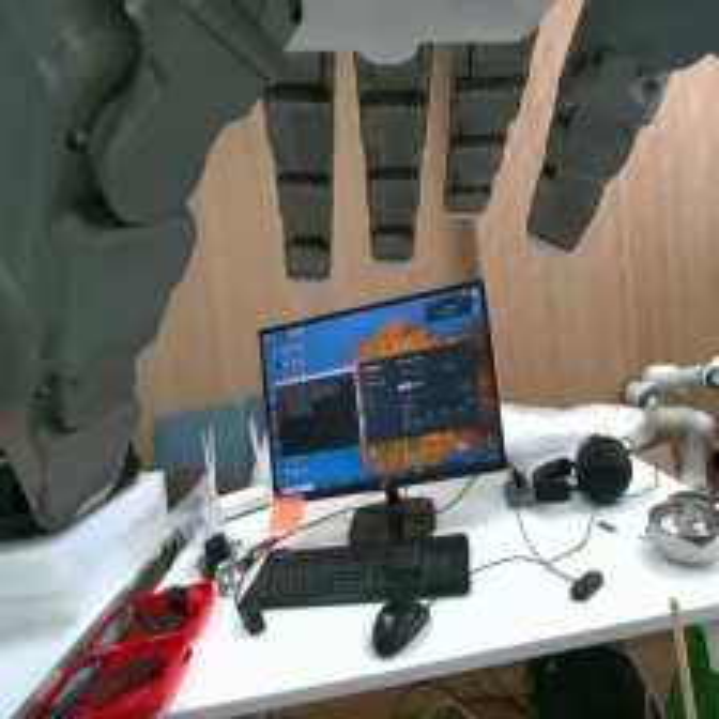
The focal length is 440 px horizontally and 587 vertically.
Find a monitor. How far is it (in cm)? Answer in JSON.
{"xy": [399, 393], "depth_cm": 102.4}
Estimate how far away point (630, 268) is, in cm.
250.0
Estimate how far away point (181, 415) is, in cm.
260.0
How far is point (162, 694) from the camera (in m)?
0.664
